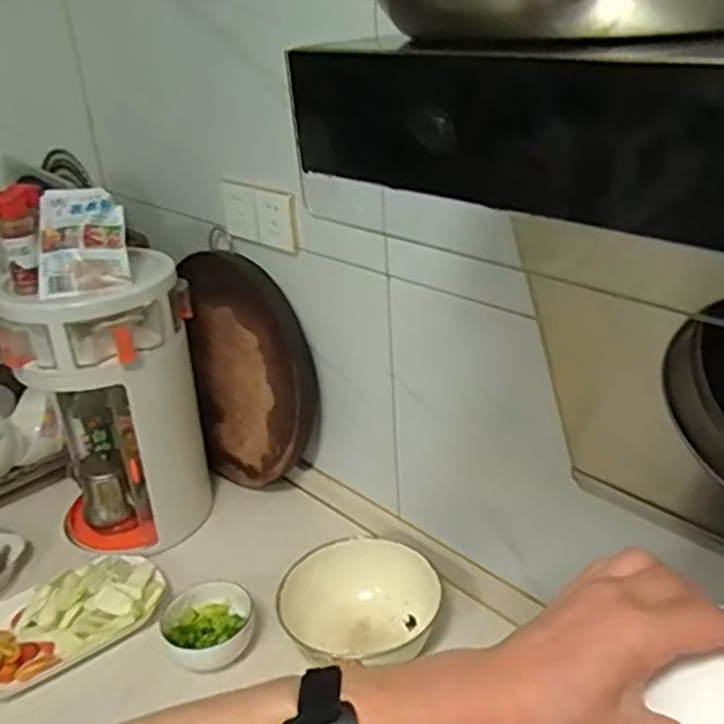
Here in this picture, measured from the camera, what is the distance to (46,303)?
941 mm

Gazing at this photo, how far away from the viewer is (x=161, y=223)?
4.735ft

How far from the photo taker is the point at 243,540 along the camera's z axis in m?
1.129

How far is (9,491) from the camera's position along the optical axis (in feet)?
3.947

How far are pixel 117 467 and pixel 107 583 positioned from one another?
0.646 ft

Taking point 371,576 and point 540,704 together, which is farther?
point 371,576

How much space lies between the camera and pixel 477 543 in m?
0.994

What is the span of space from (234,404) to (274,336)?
0.570 ft

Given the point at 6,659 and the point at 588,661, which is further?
the point at 6,659

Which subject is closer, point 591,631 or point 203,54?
point 591,631

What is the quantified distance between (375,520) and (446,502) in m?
0.149

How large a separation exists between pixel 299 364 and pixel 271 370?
53mm

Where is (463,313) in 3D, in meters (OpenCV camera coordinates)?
(0.127, -0.061, 0.891)

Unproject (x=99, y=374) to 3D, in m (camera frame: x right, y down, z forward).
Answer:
(-0.342, 0.016, 0.964)

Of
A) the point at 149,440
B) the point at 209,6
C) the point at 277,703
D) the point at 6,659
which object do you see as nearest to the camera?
the point at 277,703

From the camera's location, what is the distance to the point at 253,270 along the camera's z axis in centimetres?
110.8

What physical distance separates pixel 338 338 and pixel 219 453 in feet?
1.164

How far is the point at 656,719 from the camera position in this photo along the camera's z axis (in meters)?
0.363

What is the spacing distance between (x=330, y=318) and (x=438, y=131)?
0.737 m

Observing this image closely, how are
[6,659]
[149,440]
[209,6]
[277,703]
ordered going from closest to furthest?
1. [277,703]
2. [6,659]
3. [149,440]
4. [209,6]

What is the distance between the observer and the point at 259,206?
1074 millimetres

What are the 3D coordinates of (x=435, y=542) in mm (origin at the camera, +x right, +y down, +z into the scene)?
(106, 256, 1029)

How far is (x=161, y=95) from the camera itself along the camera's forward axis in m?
1.456
